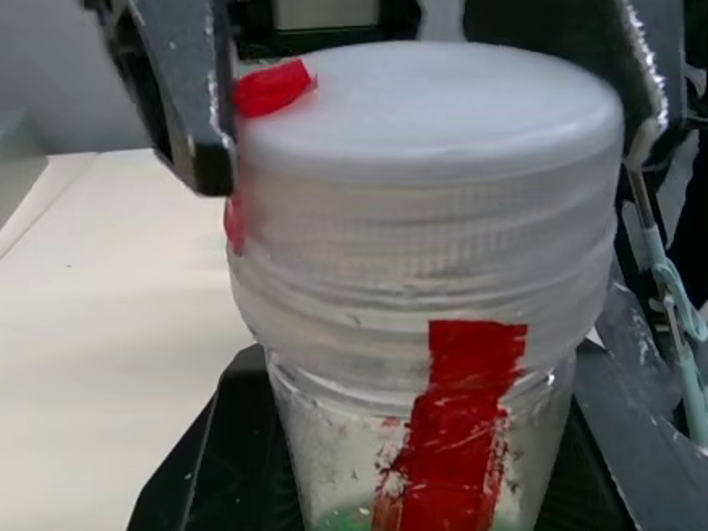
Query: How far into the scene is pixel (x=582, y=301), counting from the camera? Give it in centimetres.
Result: 5.6 cm.
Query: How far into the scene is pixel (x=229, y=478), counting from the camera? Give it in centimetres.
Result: 6.0 cm.
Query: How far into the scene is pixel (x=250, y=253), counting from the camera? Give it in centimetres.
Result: 5.6 cm.
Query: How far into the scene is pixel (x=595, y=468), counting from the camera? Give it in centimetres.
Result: 5.9 cm.
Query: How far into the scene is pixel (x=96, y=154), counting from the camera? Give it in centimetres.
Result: 61.5 cm.
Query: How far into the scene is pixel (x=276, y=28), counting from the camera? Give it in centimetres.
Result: 11.4 cm.
